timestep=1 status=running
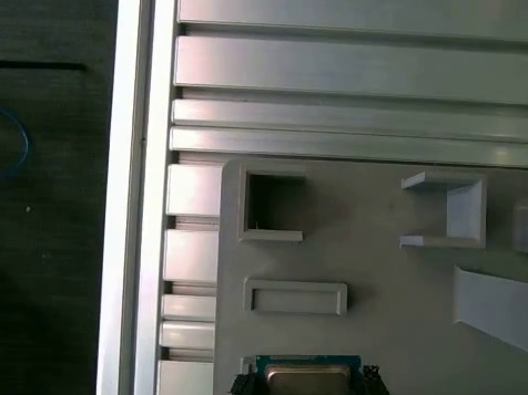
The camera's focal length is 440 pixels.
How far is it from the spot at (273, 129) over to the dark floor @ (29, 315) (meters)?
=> Between the spot at (273, 129) and the dark floor @ (29, 315), the distance is 1.081 m.
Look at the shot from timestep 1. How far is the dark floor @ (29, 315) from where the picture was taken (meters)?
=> The dark floor @ (29, 315) is at a depth of 1.108 m.
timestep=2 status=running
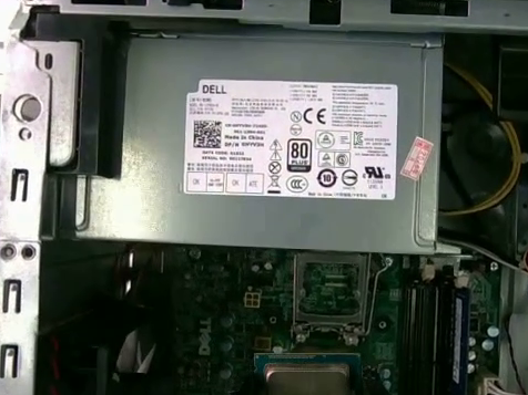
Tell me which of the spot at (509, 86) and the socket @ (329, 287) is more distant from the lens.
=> Between the spot at (509, 86) and the socket @ (329, 287), the one lying at greater depth is the socket @ (329, 287).
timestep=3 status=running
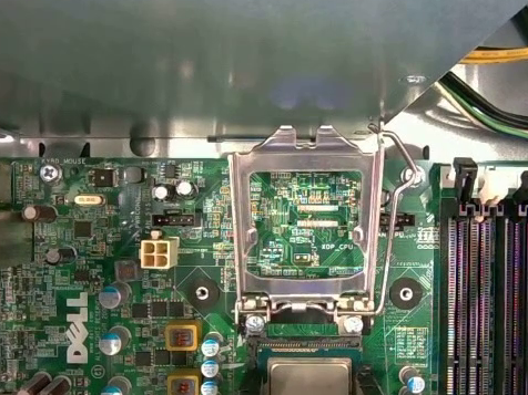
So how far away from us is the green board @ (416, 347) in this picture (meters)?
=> In this image, the depth of the green board @ (416, 347) is roughly 0.157 m.
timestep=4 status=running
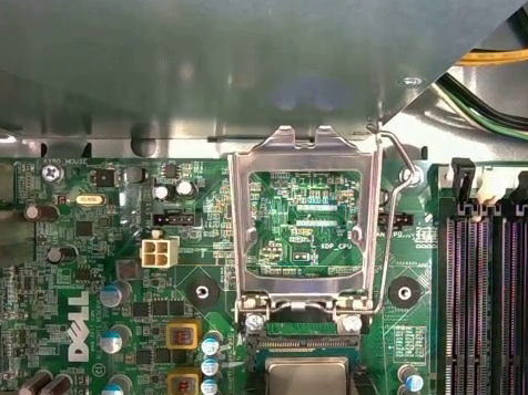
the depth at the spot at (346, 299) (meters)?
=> The distance between the lens and the spot at (346, 299) is 0.156 m.
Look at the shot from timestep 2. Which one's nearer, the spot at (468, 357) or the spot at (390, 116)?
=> When the spot at (468, 357) and the spot at (390, 116) are compared by distance to the camera, the closer is the spot at (390, 116).
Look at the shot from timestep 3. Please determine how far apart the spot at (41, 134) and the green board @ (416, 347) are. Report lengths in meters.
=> The real-world distance between the spot at (41, 134) and the green board @ (416, 347) is approximately 0.160 m.
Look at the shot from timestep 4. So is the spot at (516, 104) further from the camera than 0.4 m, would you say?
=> No.
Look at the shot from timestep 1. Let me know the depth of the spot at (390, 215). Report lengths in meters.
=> The scene depth at the spot at (390, 215) is 0.257 m.
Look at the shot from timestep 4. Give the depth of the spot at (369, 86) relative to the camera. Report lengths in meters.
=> The range from the camera to the spot at (369, 86) is 0.100 m.
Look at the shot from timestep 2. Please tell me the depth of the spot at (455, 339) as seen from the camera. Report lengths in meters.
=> The distance from the camera to the spot at (455, 339) is 0.272 m.
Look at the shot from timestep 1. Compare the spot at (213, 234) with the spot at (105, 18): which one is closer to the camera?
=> Of the spot at (213, 234) and the spot at (105, 18), the camera is closer to the spot at (213, 234).
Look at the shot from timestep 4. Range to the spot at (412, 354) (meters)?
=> The range from the camera to the spot at (412, 354) is 0.159 m.
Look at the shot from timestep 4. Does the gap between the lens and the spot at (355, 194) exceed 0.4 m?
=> No.
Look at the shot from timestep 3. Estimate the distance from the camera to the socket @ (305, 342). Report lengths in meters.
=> The depth of the socket @ (305, 342) is 0.155 m.
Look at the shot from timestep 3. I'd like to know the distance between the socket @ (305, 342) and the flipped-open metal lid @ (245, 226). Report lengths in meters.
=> The Euclidean distance from the socket @ (305, 342) to the flipped-open metal lid @ (245, 226) measures 0.048 m.
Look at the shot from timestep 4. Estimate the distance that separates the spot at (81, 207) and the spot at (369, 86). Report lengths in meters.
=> In the real scene, the spot at (81, 207) and the spot at (369, 86) are separated by 0.117 m, point to point.
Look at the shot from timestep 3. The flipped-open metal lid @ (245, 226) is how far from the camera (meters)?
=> The distance between the lens and the flipped-open metal lid @ (245, 226) is 0.148 m.
